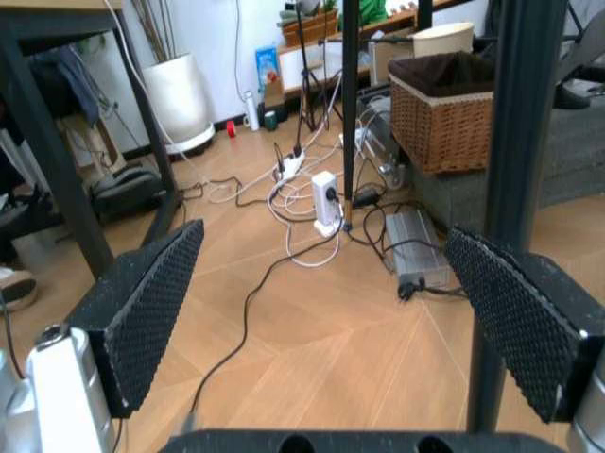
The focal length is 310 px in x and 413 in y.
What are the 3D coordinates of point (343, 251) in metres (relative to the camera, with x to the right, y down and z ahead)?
(0.147, 0.065, 1.060)

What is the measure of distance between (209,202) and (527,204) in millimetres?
1481

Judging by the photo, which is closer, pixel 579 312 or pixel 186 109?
pixel 579 312

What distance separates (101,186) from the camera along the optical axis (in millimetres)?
1509

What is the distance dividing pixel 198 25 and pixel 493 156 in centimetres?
249.2

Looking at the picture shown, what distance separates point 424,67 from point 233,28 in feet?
5.415

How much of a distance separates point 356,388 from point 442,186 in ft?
1.963

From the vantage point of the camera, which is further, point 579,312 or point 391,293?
point 391,293

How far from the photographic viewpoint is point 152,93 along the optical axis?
202.6 cm

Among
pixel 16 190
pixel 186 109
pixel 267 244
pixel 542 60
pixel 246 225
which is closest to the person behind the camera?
pixel 542 60

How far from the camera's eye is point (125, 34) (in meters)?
1.328

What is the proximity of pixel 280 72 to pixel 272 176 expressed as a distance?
88.1 cm

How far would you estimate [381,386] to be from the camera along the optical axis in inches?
26.94

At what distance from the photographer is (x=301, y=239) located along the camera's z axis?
1173mm

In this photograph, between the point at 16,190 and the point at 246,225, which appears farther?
the point at 16,190

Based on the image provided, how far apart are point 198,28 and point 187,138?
0.685m

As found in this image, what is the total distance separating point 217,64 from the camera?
2.422 metres

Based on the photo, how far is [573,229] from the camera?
90.1 cm

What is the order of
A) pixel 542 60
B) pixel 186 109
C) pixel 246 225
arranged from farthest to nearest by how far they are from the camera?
1. pixel 186 109
2. pixel 246 225
3. pixel 542 60

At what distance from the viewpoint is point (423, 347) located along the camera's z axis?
731mm

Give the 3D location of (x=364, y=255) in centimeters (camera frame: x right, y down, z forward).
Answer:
(21.1, 7.3, 102.5)

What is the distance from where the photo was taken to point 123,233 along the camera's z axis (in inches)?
60.01

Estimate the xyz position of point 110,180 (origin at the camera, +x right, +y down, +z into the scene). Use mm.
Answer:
(-948, -169, 1501)
